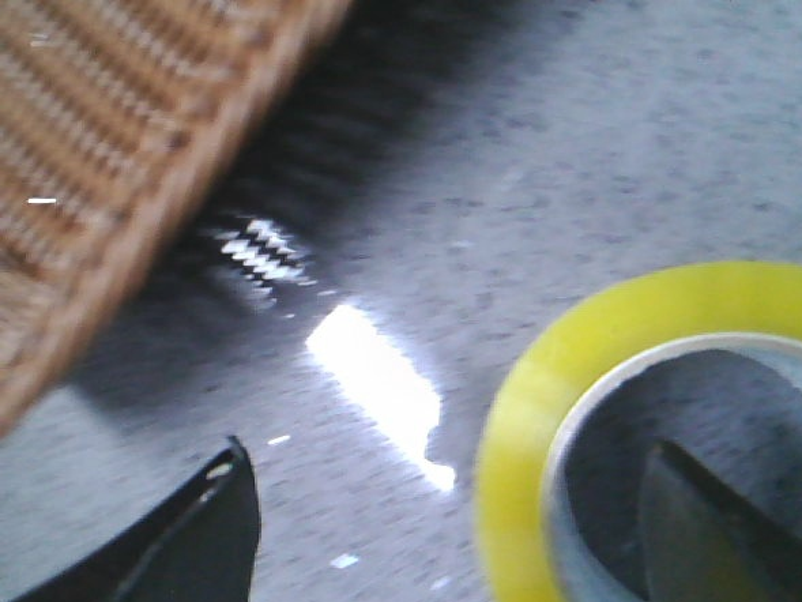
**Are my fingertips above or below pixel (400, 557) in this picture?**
above

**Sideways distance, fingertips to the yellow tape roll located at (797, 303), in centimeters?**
7.8 to the right

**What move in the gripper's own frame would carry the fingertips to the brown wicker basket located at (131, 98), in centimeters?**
10.1 to the left / 5.9 up / 13.5 forward

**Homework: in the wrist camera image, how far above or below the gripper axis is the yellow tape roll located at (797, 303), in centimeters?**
2.1 up

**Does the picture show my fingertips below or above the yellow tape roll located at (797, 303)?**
below

